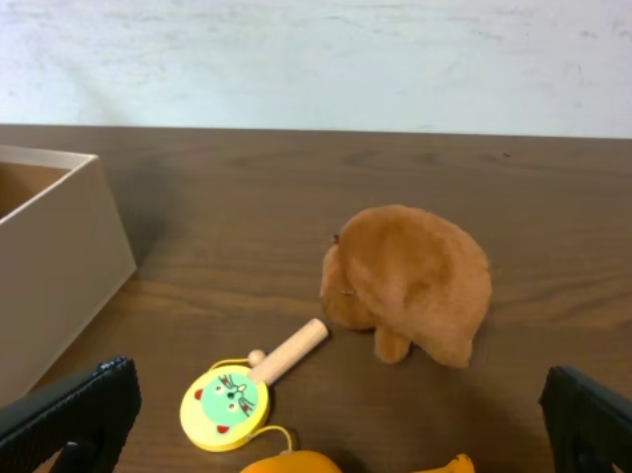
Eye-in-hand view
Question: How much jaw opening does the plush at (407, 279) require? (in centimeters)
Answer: 10.5 centimeters

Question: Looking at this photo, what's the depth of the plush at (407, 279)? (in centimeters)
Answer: 24.5 centimeters

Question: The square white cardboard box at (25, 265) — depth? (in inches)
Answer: 9.7 inches

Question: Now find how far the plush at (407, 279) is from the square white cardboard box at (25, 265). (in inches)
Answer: 8.6 inches

